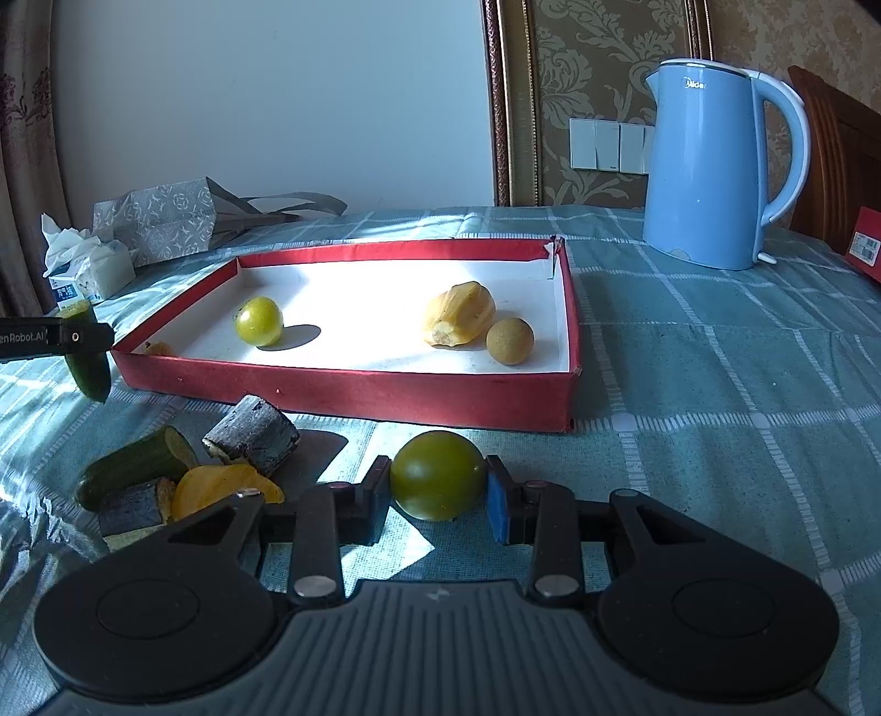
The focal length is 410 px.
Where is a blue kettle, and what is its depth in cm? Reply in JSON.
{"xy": [708, 207], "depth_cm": 34.5}
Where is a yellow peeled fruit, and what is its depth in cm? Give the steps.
Pixel: (457, 316)
Endpoints: (423, 337), (491, 295)
Apparent size = √((491 − 423)² + (337 − 295)²) = 80 px
Actual size ≈ 5.1 cm
Distance = focal length × actual size / apparent size = 410 × 5.1 / 80 = 26.1 cm
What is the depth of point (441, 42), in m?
0.562
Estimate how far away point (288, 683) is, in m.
0.036
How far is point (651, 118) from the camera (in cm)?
54.5
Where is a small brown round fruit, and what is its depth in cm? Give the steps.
Pixel: (509, 339)
Endpoints: (486, 341), (533, 341)
Apparent size = 533 − 486 = 47 px
Actual size ≈ 2.7 cm
Distance = focal length × actual size / apparent size = 410 × 2.7 / 47 = 23.6 cm
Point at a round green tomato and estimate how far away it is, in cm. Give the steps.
Pixel: (439, 473)
Endpoints: (438, 430), (438, 520)
Apparent size = 520 − 430 = 90 px
Actual size ≈ 2.9 cm
Distance = focal length × actual size / apparent size = 410 × 2.9 / 90 = 13.2 cm
